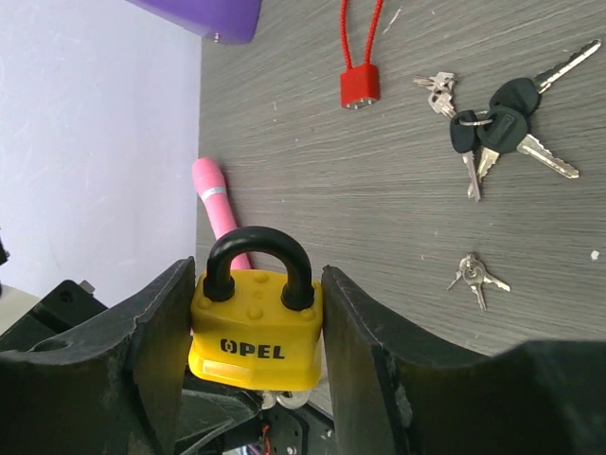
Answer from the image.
The z-distance from the camera to the spot at pixel (248, 159) is 0.560 metres.
The z-distance from the camera to the spot at pixel (66, 164) is 0.643 metres.
The z-distance from the camera to the spot at pixel (141, 133) is 0.714 metres.
The z-distance from the camera to the spot at pixel (535, 175) is 0.269 metres.
The z-distance from the camera to the spot at pixel (347, 62) is 0.383 metres.
